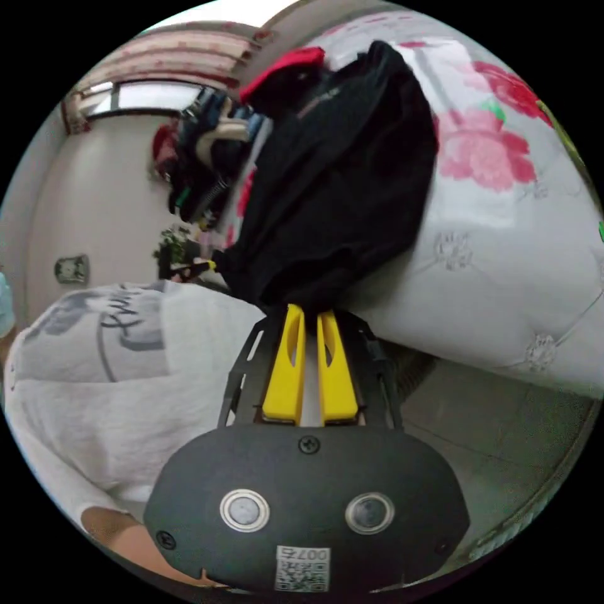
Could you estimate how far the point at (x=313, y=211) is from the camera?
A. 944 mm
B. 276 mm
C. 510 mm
B
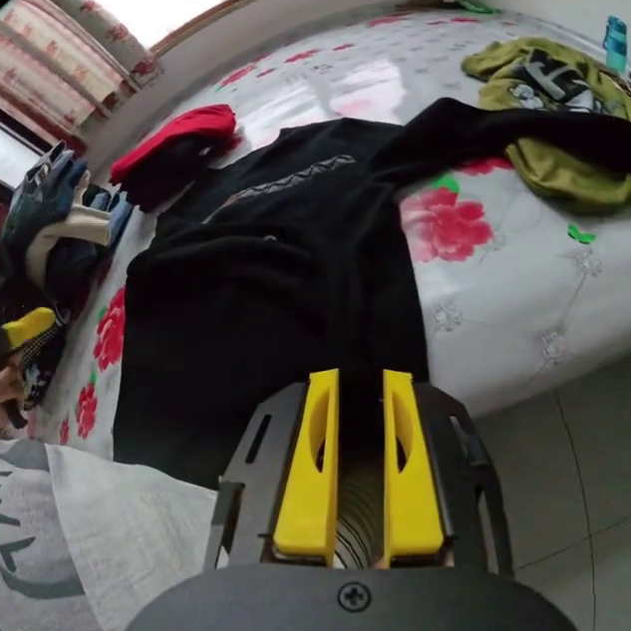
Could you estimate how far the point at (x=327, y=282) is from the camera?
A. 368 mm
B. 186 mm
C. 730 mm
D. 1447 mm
A
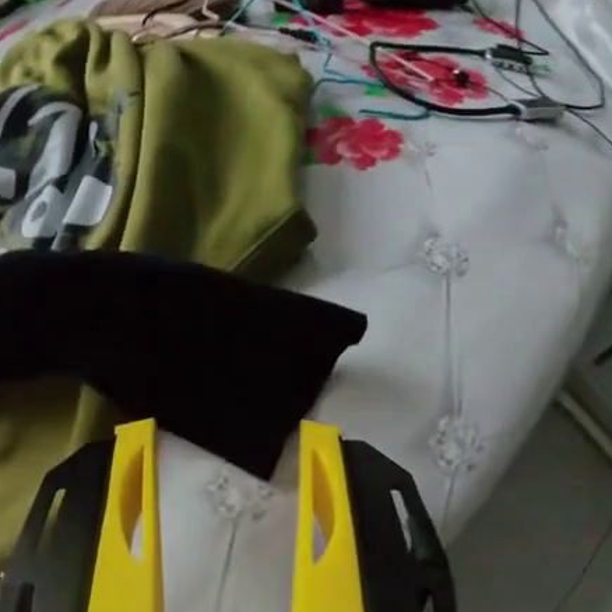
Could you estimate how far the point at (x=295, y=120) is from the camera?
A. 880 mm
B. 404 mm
B
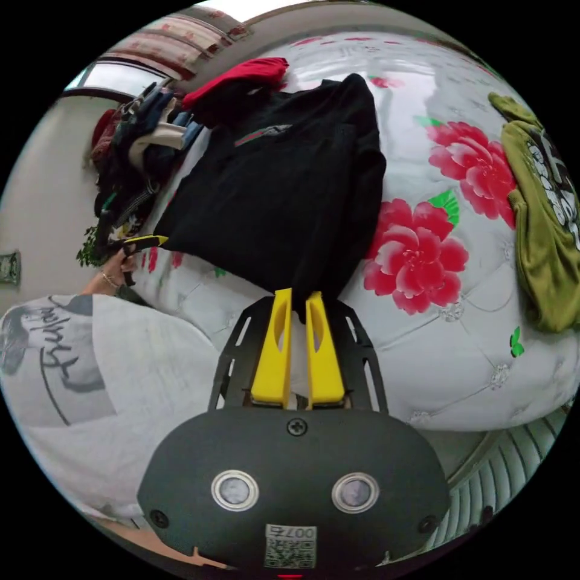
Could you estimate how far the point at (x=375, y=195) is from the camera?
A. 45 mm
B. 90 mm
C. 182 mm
C
